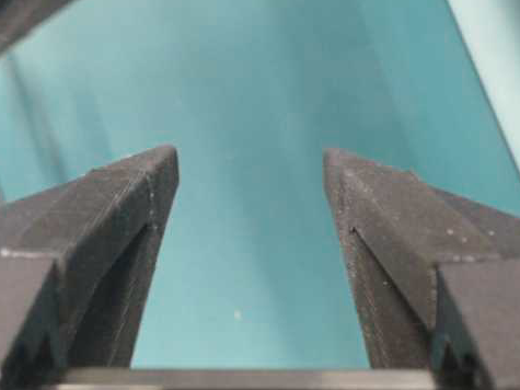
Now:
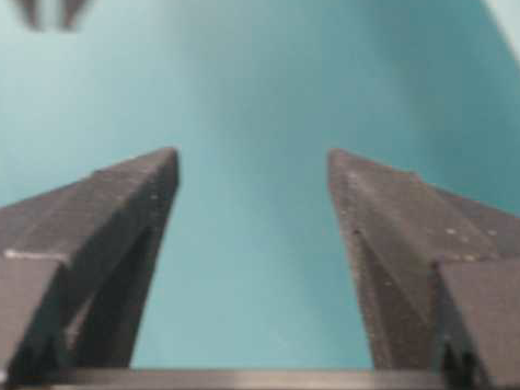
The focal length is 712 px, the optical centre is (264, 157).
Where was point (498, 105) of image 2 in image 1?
[444, 92]
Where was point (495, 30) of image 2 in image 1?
[445, 16]
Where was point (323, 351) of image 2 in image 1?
[279, 328]
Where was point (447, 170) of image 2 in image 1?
[397, 153]
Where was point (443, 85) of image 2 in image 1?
[398, 67]
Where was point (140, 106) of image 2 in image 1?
[108, 61]
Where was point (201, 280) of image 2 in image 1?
[166, 253]
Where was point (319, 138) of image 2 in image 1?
[283, 111]
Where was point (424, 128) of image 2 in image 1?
[379, 109]
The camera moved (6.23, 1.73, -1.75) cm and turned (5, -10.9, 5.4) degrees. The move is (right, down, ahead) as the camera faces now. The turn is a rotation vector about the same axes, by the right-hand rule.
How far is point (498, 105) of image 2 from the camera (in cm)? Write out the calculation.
Same point in image 1: (444, 92)
Lens distortion: small
Corrected for the turn = (444, 92) rotated by (-5, 10.9, -5.4) degrees = (591, 128)
Shift in x = 591 - 498 = 93 px
Pixels from centre = 591 - 264 = 327 px
Depth = (focal length * move right - pixels from centre * move ahead) / shift = (712 * 6.23 - 327 * (-1.75)) / 93 = (4435.76 - (-572.25)) / 93 = 5008.01 / 93 = 53.8 cm
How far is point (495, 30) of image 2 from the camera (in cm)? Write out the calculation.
Same point in image 1: (445, 16)
Lens distortion: small
Corrected for the turn = (445, 16) rotated by (-5, 10.9, -5.4) degrees = (582, 49)
Shift in x = 582 - 495 = 87 px
Pixels from centre = 582 - 264 = 318 px
Depth = (focal length * move right - pixels from centre * move ahead) / shift = (712 * 6.23 - 318 * (-1.75)) / 87 = (4435.76 - (-556.5)) / 87 = 4992.26 / 87 = 57.4 cm
